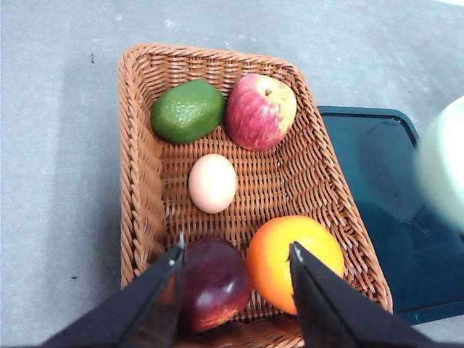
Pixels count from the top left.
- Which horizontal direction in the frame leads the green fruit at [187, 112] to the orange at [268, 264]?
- right
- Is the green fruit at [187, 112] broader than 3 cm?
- yes
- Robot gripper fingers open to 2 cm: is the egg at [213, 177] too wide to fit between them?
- yes
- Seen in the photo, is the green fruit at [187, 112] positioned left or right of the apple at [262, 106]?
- left
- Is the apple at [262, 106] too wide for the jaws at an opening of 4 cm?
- yes
